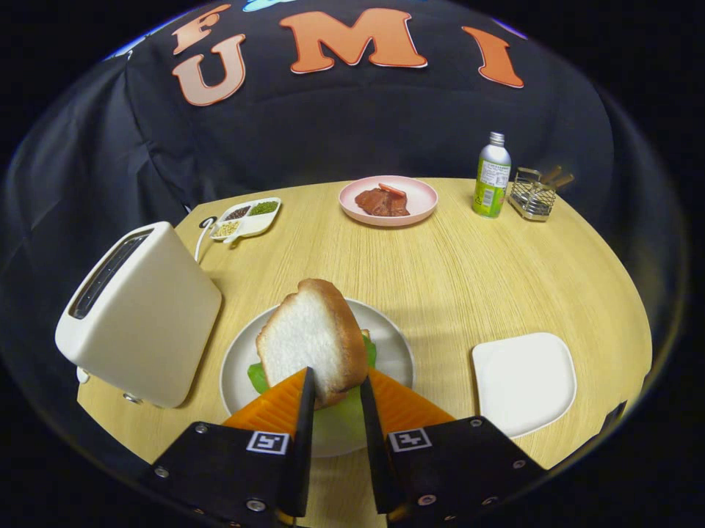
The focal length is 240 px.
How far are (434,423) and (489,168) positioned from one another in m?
0.458

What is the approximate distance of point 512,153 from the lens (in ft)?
1.812

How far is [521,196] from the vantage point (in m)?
0.423

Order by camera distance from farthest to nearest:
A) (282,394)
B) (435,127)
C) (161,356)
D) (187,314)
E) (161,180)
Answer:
(161,180), (435,127), (187,314), (161,356), (282,394)

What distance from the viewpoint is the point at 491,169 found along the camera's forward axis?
14.15 inches

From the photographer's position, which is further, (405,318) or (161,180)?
(161,180)

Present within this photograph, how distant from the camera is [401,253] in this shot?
0.383m

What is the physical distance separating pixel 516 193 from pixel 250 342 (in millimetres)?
611

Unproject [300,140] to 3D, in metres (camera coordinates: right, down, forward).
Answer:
(-0.149, -0.434, 0.630)

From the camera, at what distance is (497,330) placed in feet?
0.806

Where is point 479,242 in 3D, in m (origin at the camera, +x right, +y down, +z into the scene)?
(0.226, -0.046, 0.386)

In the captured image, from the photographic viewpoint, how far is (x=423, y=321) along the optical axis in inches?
10.84

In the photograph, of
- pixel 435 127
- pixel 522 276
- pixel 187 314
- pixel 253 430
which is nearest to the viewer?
pixel 253 430

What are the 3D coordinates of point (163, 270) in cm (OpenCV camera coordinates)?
(-20.1, 0.5, 20.0)

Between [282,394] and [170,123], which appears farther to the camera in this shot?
[170,123]

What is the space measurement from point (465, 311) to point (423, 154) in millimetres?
561

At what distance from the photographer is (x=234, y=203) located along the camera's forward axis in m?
0.626

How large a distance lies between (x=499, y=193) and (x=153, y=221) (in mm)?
1108

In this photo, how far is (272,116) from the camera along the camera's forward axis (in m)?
0.567

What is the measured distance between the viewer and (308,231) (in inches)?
18.19

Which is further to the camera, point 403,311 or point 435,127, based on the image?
point 435,127

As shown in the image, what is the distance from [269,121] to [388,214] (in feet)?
1.737

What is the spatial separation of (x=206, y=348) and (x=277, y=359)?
0.609 ft
